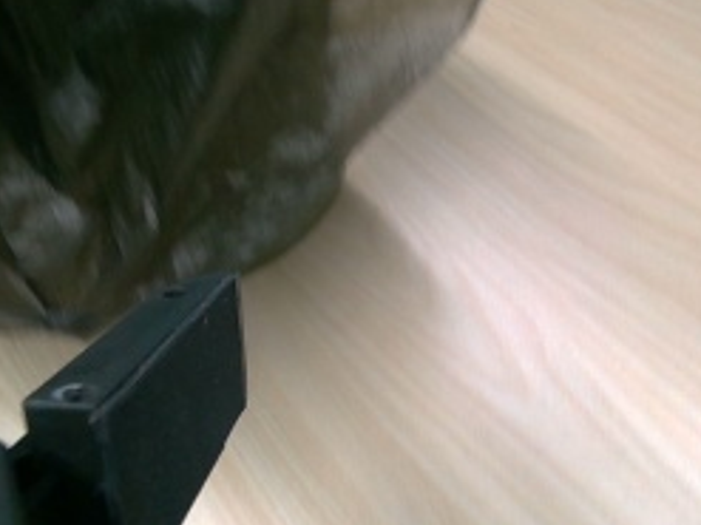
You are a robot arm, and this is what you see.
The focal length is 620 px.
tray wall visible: NO
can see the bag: YES
